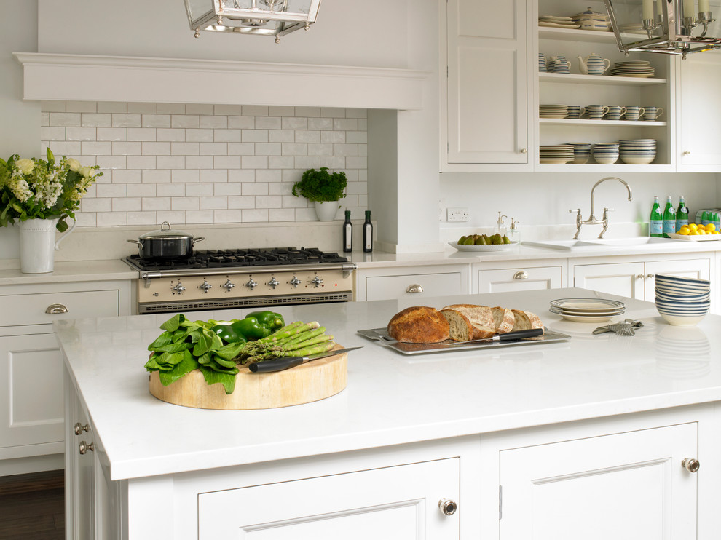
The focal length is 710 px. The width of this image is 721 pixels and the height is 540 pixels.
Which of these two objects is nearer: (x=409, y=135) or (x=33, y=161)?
(x=33, y=161)

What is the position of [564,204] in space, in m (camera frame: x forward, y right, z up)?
(5.18, 1.48, 0.48)

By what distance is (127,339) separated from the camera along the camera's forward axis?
6.77 ft

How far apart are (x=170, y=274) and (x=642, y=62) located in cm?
354

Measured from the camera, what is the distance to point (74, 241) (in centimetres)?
401

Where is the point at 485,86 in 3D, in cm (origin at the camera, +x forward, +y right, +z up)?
(442, 77, 113)

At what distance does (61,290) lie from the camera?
3.43 meters

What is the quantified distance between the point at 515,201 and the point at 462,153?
0.84m

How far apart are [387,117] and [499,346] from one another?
269 cm

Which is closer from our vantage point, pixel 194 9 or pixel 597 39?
pixel 194 9

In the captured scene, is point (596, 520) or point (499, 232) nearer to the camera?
point (596, 520)

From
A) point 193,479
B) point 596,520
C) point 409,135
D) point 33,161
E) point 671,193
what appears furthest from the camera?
point 671,193

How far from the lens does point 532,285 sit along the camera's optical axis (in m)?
4.32

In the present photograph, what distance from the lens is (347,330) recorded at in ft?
7.21

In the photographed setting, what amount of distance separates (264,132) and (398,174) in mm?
876

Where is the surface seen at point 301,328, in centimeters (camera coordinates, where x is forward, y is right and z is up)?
(157, -13, -13)

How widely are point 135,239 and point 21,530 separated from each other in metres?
1.72

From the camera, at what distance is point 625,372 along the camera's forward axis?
166 cm

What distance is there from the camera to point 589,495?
151 cm

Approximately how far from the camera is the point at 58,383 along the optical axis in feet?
11.5

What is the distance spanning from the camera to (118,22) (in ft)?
12.2

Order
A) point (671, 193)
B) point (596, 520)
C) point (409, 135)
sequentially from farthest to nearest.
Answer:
point (671, 193), point (409, 135), point (596, 520)

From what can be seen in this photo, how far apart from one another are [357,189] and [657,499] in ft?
10.9
